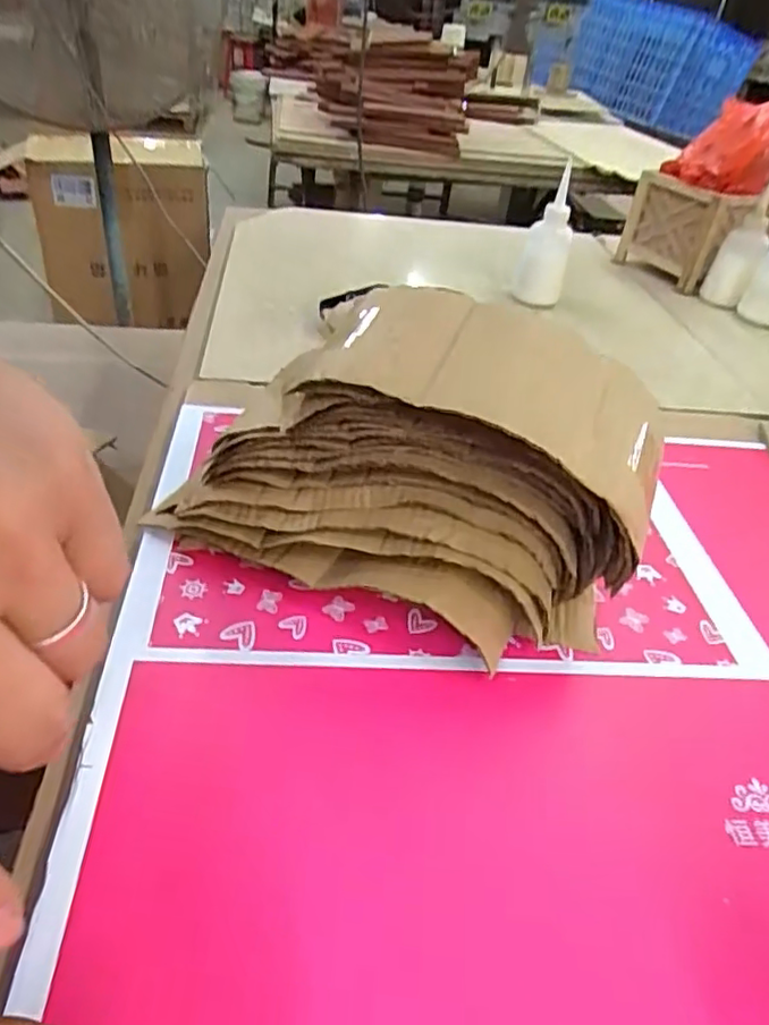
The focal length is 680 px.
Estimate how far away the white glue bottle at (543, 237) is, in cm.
87.7
